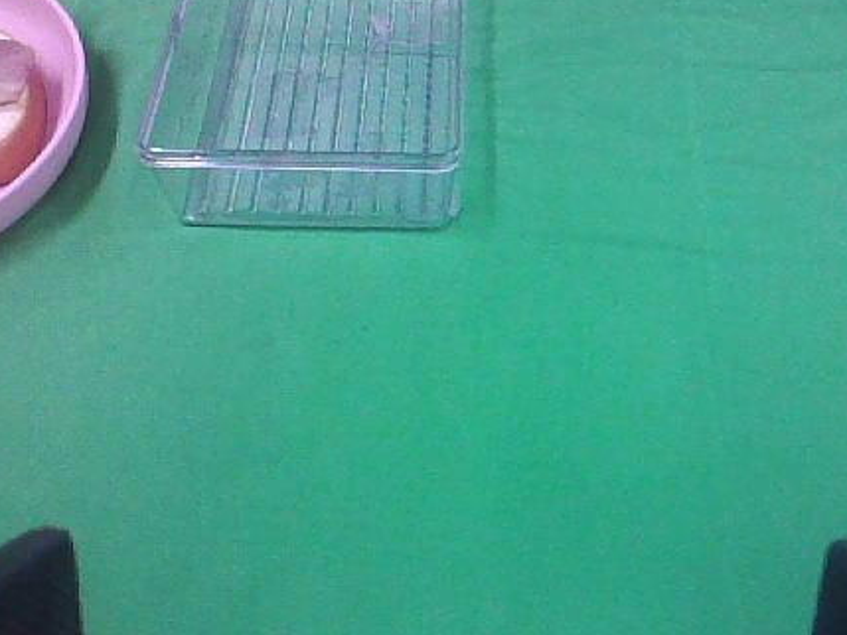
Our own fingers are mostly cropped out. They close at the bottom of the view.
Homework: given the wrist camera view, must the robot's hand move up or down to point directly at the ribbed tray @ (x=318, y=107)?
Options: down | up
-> up
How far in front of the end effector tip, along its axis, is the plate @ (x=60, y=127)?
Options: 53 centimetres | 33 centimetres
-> 33 centimetres
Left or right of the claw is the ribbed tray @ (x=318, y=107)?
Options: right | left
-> left
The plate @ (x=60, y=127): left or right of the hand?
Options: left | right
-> left
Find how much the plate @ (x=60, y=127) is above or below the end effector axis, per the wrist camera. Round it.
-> up by 1 centimetre
